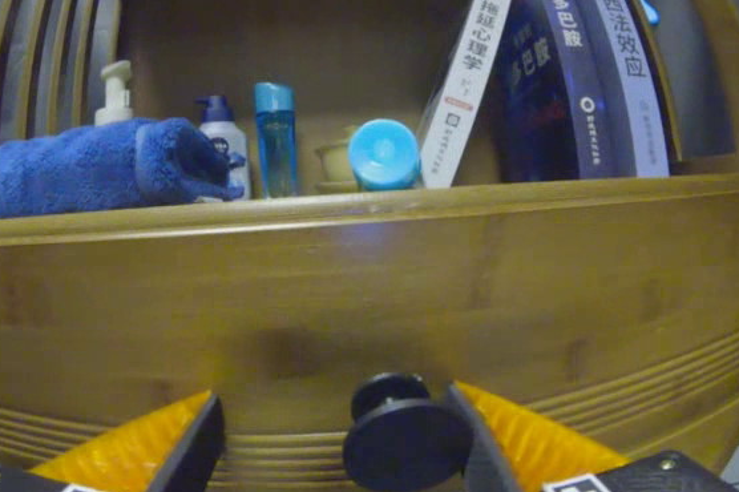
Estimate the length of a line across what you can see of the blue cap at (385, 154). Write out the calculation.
Physical size ≈ 3.3 cm
Edges: (347, 154), (419, 154)
Size in pixels = 419 - 347 = 72 px
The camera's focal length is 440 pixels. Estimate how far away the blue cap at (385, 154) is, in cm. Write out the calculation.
Depth = focal length × physical size / size in pixels = 440 × 3.3 / 72 = 20.2 cm
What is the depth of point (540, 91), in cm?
33.9
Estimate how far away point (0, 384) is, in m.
0.14
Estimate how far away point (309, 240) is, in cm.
14.8
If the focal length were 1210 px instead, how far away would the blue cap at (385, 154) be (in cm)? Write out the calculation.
Depth = focal length × physical size / size in pixels = 1210 × 3.3 / 72 = 55.5 cm
